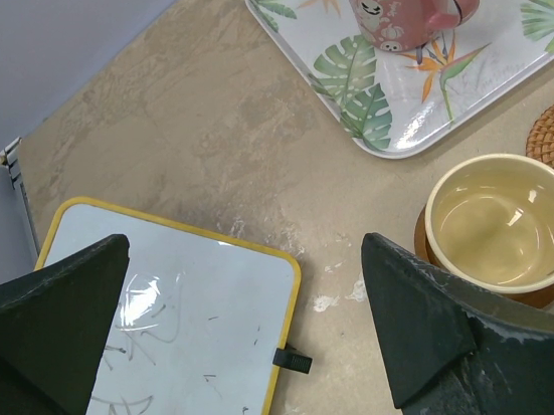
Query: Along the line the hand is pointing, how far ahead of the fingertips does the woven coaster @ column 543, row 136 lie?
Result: approx. 15.1 centimeters
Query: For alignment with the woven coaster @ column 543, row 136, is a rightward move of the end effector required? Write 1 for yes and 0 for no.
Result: 1
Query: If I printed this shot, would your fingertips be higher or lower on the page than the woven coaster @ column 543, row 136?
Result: lower
